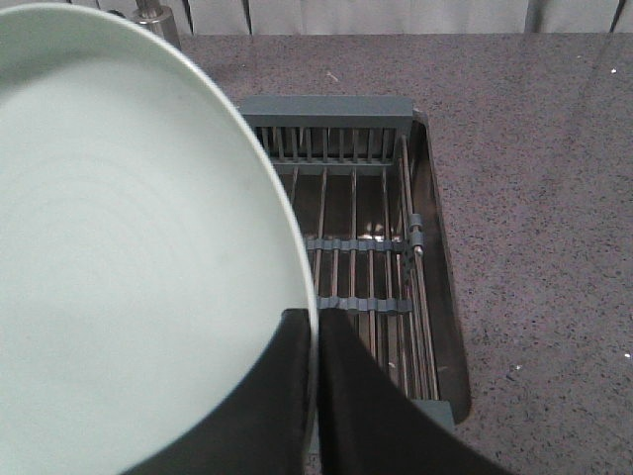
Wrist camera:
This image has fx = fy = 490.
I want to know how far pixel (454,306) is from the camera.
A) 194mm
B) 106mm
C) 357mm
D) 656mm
C

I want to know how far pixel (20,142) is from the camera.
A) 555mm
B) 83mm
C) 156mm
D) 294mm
C

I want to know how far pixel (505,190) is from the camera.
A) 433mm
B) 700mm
A

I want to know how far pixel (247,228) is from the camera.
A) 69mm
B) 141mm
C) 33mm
B

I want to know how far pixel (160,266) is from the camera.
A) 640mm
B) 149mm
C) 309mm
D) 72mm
B

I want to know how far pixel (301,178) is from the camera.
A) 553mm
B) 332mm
A

